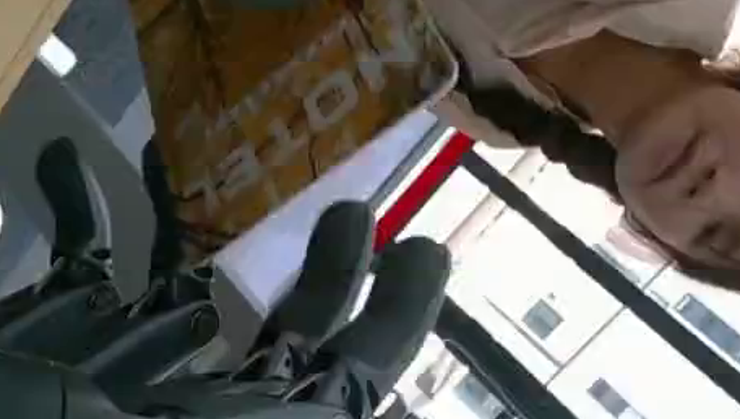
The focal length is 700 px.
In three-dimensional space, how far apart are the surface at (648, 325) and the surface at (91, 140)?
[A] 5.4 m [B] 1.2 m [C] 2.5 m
[C] 2.5 m
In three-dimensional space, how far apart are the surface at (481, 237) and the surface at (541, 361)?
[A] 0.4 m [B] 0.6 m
[B] 0.6 m
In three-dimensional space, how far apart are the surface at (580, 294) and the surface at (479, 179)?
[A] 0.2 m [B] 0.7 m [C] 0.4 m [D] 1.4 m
[B] 0.7 m
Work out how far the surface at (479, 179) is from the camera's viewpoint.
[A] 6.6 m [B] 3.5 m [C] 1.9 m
[B] 3.5 m
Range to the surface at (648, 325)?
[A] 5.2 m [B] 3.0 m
[B] 3.0 m
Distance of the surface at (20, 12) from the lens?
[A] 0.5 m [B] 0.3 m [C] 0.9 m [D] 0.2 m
[A] 0.5 m
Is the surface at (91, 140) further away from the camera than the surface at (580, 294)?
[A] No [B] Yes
[A] No
